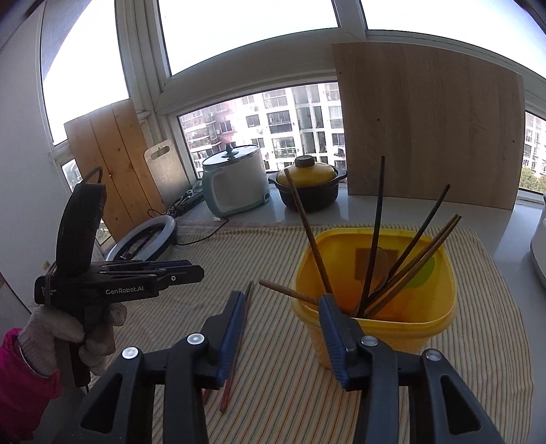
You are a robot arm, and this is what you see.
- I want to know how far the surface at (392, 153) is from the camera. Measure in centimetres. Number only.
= 47.9
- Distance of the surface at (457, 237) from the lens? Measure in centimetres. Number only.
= 34.0
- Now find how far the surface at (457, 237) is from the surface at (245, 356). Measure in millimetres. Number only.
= 448
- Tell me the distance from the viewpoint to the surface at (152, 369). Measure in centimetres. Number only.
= 5.9
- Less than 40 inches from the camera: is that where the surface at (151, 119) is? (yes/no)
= yes
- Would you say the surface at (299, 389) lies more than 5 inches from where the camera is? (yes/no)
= yes
